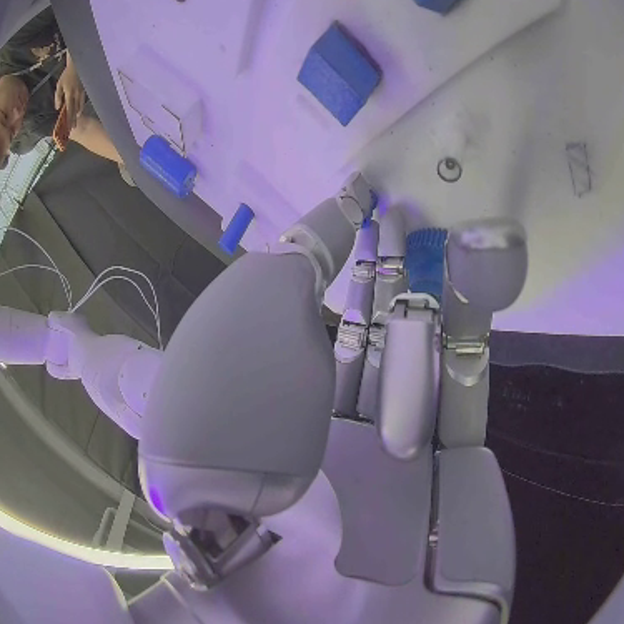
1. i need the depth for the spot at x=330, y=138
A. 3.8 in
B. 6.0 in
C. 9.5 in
A
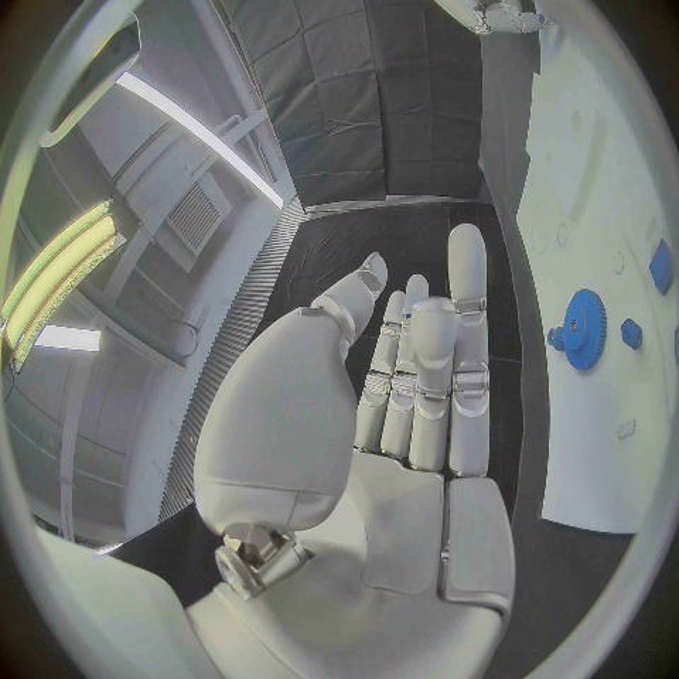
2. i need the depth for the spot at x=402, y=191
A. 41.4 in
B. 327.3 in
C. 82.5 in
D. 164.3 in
A
